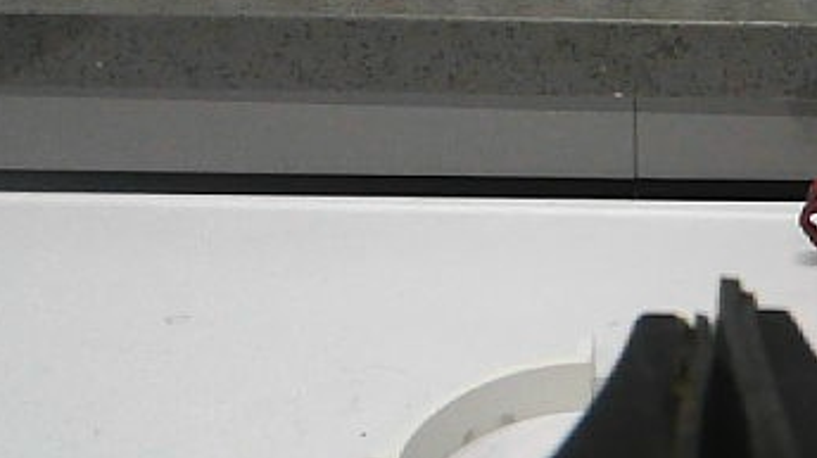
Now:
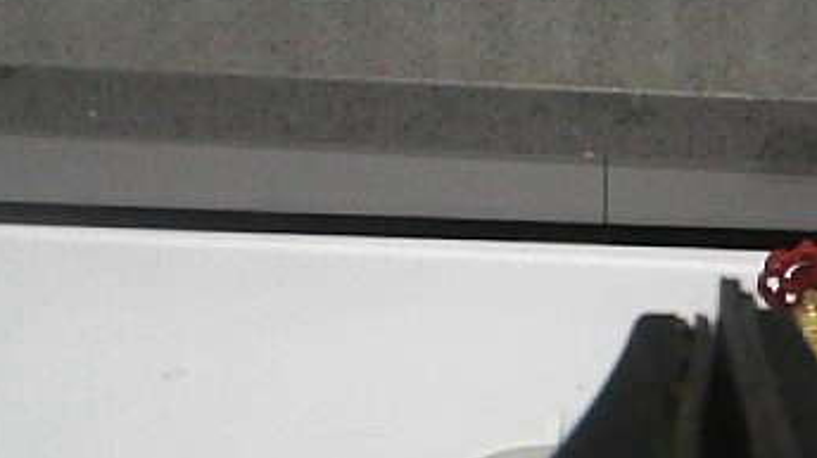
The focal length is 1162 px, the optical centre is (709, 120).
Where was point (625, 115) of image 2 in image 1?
[655, 48]
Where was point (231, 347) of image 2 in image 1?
[240, 293]
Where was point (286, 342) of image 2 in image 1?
[298, 287]
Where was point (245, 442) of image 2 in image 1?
[252, 377]
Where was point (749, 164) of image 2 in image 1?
[787, 102]
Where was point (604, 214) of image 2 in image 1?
[635, 168]
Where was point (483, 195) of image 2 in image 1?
[507, 147]
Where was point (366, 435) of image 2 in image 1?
[383, 369]
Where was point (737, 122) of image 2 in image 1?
[773, 53]
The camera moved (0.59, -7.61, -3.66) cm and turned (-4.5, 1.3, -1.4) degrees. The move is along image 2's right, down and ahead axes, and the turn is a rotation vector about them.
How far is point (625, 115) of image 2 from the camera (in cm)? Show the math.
Same point in image 1: (655, 48)
Lens distortion: small
Corrected for the turn = (655, 48) rotated by (4.5, -1.3, 1.4) degrees = (631, -46)
Parallax in y = -46 - 115 = -161 px
Pixels from centre = -46 - 120 = -166 px
Depth = (focal length * move down - pixels from centre * move ahead) / parallax = (1162 * (-7.61) - (-166) * (-3.66)) / (-161) = (-8842.82 - 607.56) / (-161) = -9450.38 / (-161) = 58.7 cm
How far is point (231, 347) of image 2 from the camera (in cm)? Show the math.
Same point in image 1: (240, 293)
Lens distortion: small
Corrected for the turn = (240, 293) rotated by (4.5, -1.3, 1.4) degrees = (210, 190)
Parallax in y = 190 - 347 = -157 px
Pixels from centre = 190 - 120 = 70 px
Depth = (focal length * move down - pixels from centre * move ahead) / parallax = (1162 * (-7.61) - 70 * (-3.66)) / (-157) = (-8842.82 - (-256.2)) / (-157) = -8586.62 / (-157) = 54.7 cm
